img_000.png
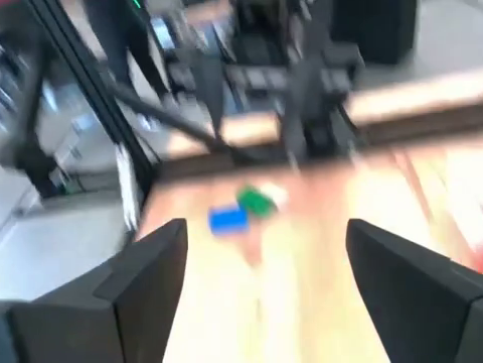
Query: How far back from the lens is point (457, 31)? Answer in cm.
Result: Roughly 248.2 centimetres from the viewpoint.
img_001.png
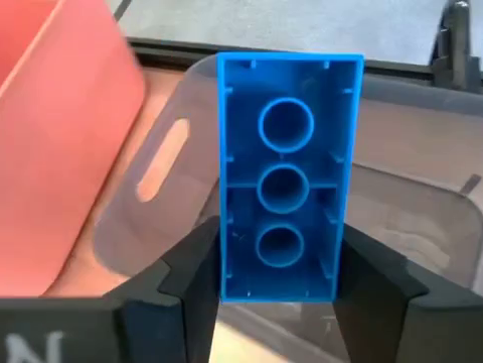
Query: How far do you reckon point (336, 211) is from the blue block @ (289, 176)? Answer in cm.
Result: That's roughly 1.6 centimetres.
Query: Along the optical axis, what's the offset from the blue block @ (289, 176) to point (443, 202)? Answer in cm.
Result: Depth difference is 9.5 centimetres.
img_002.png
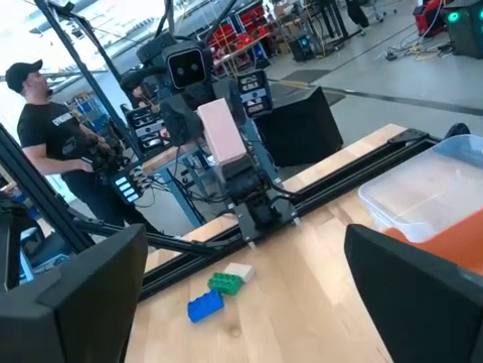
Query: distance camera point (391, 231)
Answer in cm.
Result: Point (391, 231) sits about 38.1 centimetres away.
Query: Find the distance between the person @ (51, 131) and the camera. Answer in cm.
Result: Somewhere near 176.4 centimetres.
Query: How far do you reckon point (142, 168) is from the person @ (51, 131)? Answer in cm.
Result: Straight line: 54.1 centimetres.
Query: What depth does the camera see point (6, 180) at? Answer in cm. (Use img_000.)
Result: About 258.1 centimetres from the camera.
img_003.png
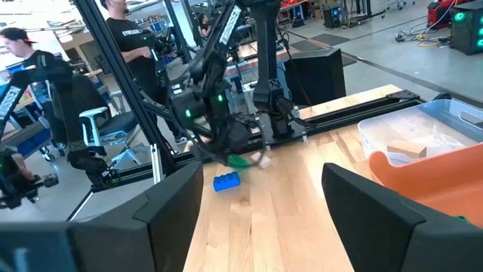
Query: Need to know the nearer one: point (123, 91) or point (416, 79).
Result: Point (123, 91), by the look of it.
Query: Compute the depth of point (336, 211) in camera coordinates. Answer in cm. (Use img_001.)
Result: Depth: 8.4 centimetres.
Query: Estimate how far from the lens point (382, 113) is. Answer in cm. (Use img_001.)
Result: 20.3 centimetres.
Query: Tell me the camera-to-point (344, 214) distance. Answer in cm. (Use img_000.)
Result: Roughly 50.5 centimetres from the viewpoint.
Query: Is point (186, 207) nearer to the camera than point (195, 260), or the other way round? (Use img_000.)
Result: Point (195, 260) is the nearer one.
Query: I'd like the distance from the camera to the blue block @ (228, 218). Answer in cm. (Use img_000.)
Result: 54.4 centimetres or so.
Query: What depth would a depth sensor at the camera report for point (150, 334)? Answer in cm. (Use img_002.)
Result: That's 60.4 centimetres.
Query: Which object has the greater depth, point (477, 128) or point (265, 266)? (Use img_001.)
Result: Point (477, 128), it's more distant.
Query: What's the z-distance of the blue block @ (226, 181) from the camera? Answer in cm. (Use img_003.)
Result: Its depth is about 60.1 centimetres.
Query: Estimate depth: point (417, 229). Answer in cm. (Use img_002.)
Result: Maybe 41.3 centimetres.
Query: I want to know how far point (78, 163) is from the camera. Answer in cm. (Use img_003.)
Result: It's about 70.8 centimetres away.
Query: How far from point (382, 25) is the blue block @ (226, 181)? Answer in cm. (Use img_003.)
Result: 548.9 centimetres or so.
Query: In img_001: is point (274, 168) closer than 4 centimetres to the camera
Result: no
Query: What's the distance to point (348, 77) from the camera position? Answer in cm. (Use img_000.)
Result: Roughly 34.3 centimetres.
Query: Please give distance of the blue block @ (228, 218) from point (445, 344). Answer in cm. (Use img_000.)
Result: Close to 48.3 centimetres.
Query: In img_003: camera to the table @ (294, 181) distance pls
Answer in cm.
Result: The camera is 54.7 centimetres from the table @ (294, 181).
